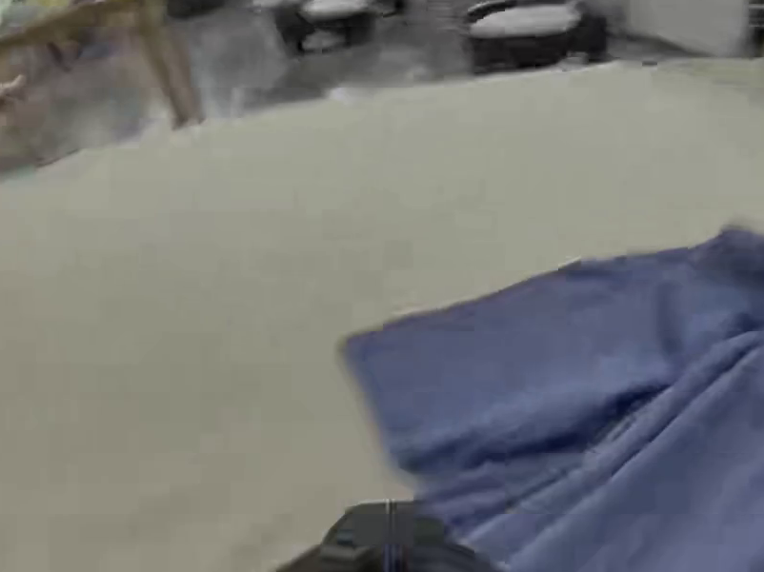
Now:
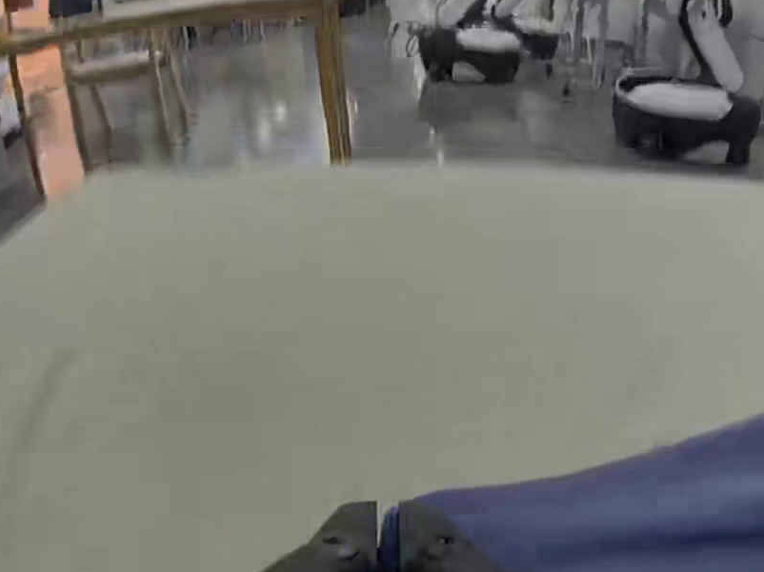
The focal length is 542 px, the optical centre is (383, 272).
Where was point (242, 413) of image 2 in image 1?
[38, 344]
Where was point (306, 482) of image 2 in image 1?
[81, 384]
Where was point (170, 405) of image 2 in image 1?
out of view
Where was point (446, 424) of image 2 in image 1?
[211, 310]
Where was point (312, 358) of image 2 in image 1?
[103, 286]
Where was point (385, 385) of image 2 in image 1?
[162, 292]
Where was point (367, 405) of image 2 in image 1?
[142, 311]
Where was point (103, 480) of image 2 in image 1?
out of view
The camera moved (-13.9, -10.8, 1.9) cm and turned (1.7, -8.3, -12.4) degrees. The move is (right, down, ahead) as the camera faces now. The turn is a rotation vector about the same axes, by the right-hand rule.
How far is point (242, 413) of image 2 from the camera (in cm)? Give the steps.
In image 1: (38, 344)
Lens distortion: too large to triangulate
Estimated depth ≈ 46.0 cm
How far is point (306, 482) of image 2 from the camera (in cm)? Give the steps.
In image 1: (81, 384)
Lens distortion: too large to triangulate
Estimated depth ≈ 39.5 cm
